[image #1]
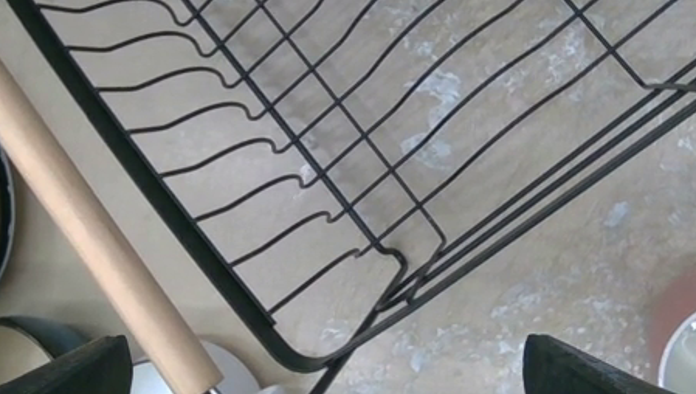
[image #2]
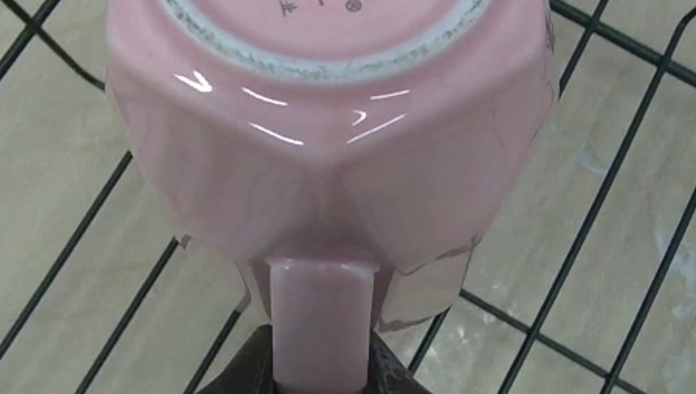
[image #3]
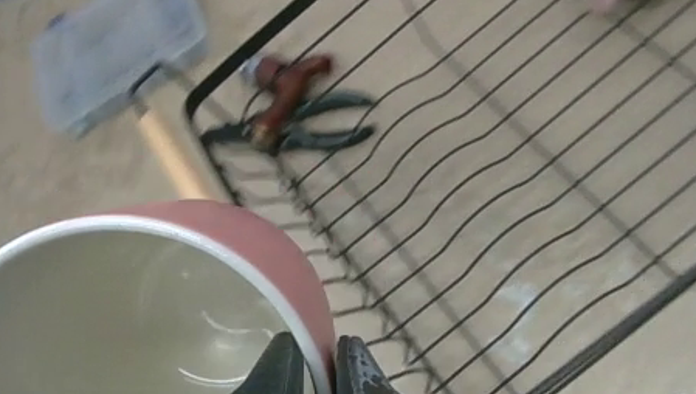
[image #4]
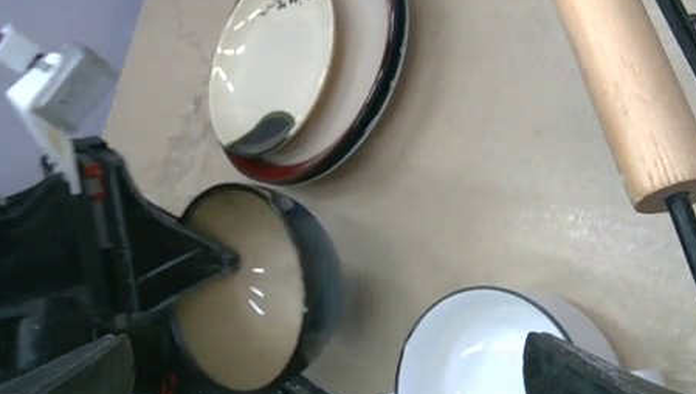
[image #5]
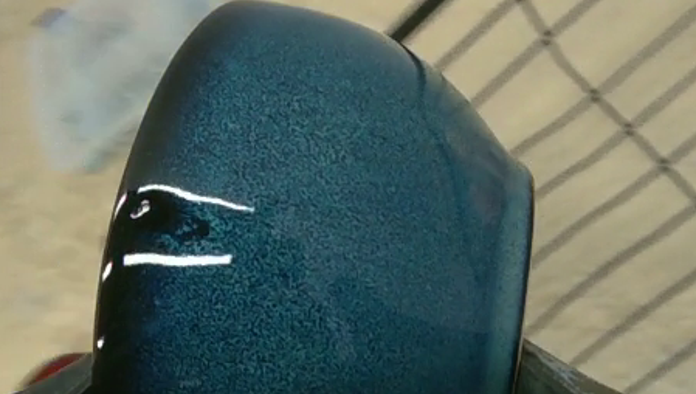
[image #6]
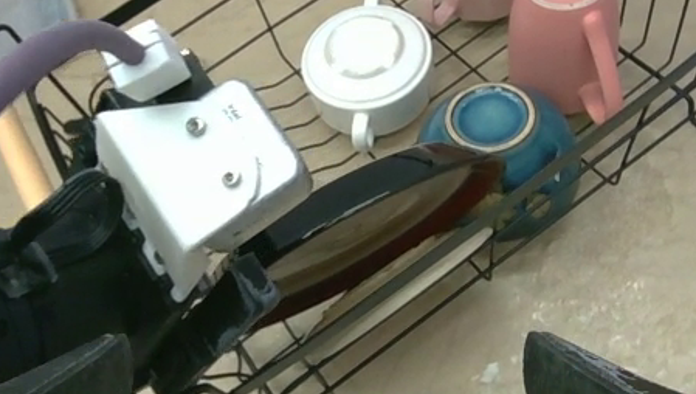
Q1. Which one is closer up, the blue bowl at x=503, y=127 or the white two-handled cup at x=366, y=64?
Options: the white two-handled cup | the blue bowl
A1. the blue bowl

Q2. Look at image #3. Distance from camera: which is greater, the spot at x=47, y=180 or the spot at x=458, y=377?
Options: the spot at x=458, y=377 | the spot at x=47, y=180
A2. the spot at x=47, y=180

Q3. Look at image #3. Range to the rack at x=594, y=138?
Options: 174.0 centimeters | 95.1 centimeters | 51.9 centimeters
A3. 51.9 centimeters

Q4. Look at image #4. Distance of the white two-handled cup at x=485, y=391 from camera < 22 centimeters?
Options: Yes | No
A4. No

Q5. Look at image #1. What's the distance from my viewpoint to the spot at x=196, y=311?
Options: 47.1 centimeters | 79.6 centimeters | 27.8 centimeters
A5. 47.1 centimeters

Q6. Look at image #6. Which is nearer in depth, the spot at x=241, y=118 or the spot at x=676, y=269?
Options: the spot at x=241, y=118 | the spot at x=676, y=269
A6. the spot at x=241, y=118

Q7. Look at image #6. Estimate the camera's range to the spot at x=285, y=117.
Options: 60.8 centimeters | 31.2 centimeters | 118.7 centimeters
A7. 60.8 centimeters

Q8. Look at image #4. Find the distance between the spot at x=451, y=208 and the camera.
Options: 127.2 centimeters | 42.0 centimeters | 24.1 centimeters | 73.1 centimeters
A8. 42.0 centimeters

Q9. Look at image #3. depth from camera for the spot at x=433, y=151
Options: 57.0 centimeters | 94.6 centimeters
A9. 57.0 centimeters

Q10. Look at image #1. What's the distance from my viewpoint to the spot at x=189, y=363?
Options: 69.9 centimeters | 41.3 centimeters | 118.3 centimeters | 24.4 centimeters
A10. 24.4 centimeters

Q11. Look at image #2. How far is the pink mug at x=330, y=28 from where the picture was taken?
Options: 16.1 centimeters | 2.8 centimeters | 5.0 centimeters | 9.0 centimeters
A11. 9.0 centimeters

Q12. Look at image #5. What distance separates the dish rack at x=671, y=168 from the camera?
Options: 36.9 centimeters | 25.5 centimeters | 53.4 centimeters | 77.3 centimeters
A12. 36.9 centimeters

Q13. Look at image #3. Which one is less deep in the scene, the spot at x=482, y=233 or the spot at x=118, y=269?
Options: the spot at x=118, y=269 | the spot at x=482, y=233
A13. the spot at x=118, y=269

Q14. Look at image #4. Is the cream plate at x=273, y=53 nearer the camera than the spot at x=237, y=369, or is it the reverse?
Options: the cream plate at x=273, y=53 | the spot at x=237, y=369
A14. the spot at x=237, y=369

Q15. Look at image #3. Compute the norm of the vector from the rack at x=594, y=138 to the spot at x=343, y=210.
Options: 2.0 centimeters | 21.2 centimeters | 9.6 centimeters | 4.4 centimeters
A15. 21.2 centimeters

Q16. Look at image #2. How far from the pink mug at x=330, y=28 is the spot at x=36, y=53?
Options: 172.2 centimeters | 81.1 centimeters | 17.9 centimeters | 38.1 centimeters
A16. 17.9 centimeters

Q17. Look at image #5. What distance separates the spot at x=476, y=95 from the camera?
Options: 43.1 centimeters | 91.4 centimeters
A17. 43.1 centimeters

